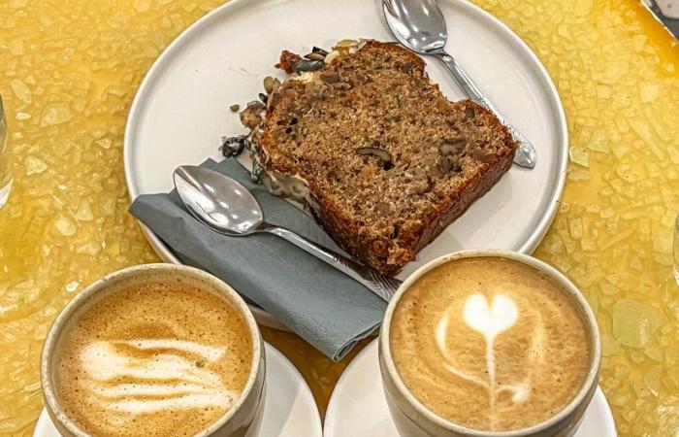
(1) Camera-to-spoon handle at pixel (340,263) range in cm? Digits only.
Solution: 60.3
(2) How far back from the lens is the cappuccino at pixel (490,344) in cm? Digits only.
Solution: 51.3
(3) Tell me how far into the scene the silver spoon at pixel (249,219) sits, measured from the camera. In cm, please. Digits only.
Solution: 61.6
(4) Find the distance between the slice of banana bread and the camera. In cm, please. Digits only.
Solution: 63.6
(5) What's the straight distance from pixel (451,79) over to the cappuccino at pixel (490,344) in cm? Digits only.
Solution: 20.2
